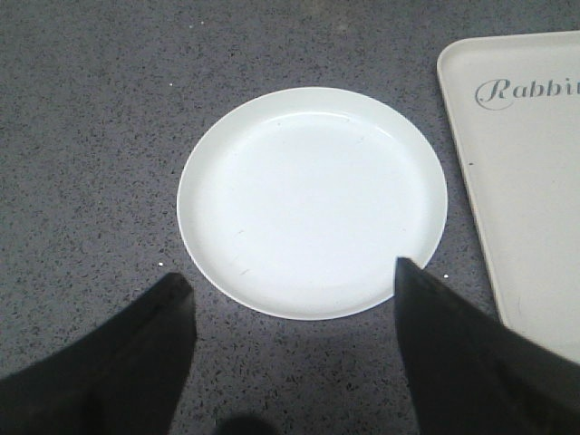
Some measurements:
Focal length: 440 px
- Find the depth of the spot at pixel (x=469, y=386). (Unit: centimeters) A rough figure will do. Digits only.
= 8
- Which is farther from the spot the photo was taken from, the spot at pixel (x=430, y=123) or the spot at pixel (x=44, y=21)?
= spot at pixel (x=44, y=21)
- What is the depth value of the spot at pixel (x=459, y=263) in centimeters? A rough figure will do. Digits only.
= 29
- As seen in the photo, which lies farther from the camera: the spot at pixel (x=566, y=364) or the spot at pixel (x=519, y=41)?
= spot at pixel (x=519, y=41)
- How far off is the spot at pixel (x=519, y=41) from the spot at pixel (x=459, y=263) in centimeters? A rough figure will do. Digits only.
= 21
- Range to the spot at pixel (x=461, y=49) in centimeters? A rough figure will do. Digits only.
= 38
